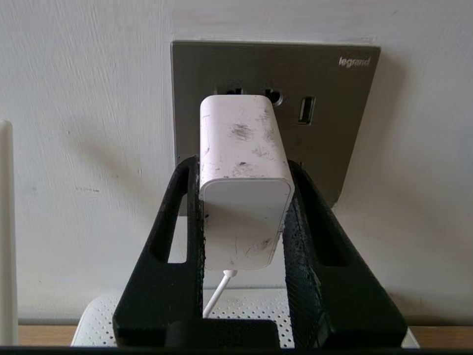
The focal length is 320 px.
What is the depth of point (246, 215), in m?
0.106
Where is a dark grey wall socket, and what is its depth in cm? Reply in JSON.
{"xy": [330, 118], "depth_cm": 14.7}
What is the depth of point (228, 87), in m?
0.140
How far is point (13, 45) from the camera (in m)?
0.138
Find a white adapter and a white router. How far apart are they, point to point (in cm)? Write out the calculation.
White adapter: at (241, 147), depth ≈ 10.5 cm
White router: at (95, 320), depth ≈ 19.2 cm
Gap across the image ≈ 12.3 cm
Depth gap = 19.2 - 10.5 = 8.7 cm
Total distance = √(gap across the image² + depth gap²) = √(12.3² + 8.7²) = 15.1 cm
